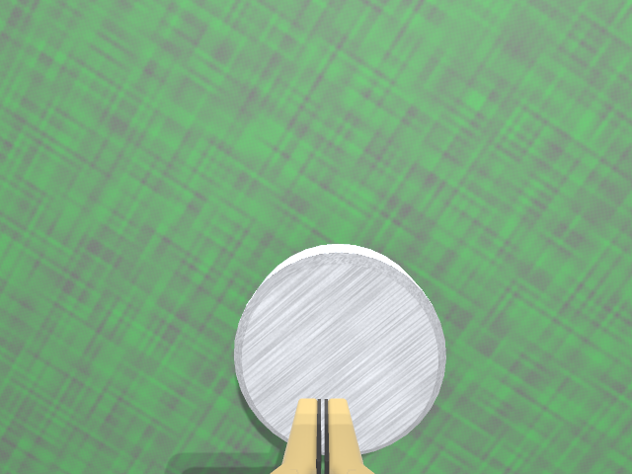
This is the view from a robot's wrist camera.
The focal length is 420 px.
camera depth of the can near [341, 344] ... 164 mm
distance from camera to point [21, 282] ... 203 mm
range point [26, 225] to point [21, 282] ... 28 mm
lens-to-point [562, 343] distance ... 196 mm
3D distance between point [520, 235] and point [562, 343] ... 55 mm
